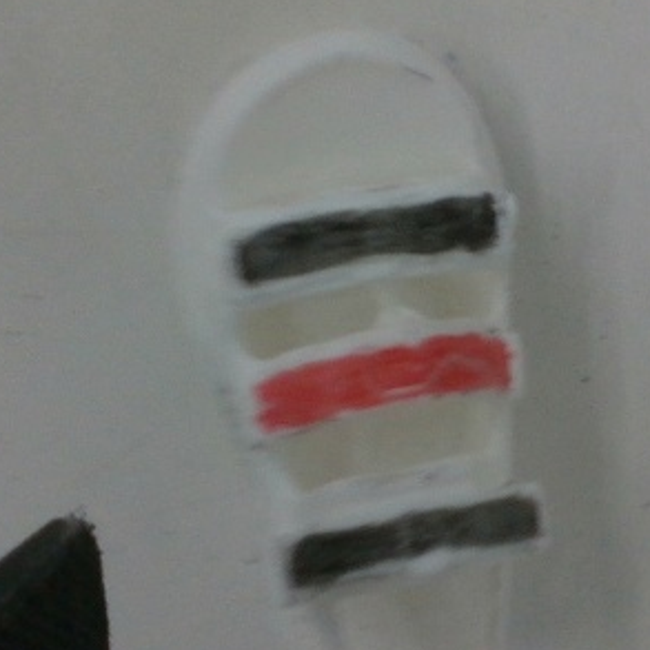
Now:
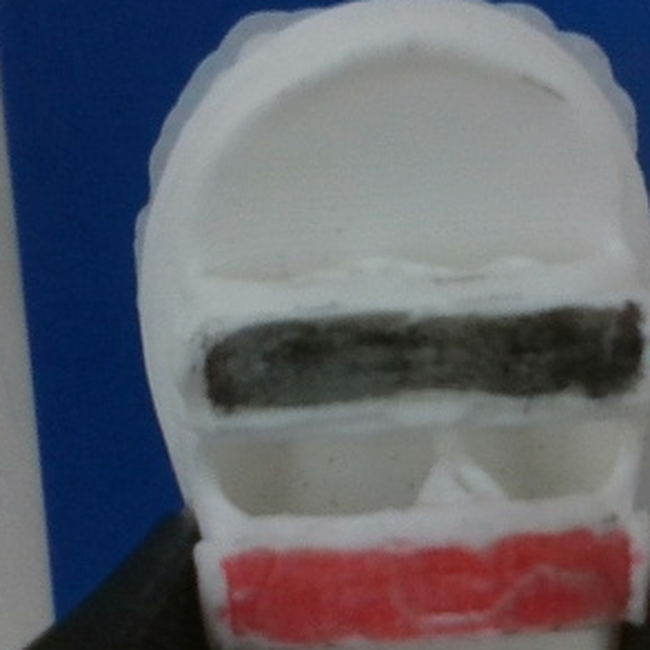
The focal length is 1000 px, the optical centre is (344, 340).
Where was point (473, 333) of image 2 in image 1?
moved
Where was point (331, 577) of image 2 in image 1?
moved
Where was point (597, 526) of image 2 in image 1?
moved
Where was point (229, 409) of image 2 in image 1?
moved
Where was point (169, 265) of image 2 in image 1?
moved
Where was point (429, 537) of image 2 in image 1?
moved
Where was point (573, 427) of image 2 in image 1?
moved
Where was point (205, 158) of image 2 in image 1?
moved
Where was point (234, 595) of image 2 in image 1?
moved
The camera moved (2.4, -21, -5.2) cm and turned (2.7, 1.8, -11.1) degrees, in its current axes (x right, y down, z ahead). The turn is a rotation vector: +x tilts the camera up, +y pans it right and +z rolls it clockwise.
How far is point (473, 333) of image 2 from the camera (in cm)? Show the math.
Match in image 1: it moved, so can't triangulate
Depth ≈ 9.7 cm
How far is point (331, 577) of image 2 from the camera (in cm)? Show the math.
Match in image 1: it moved, so can't triangulate
Depth ≈ 9.8 cm
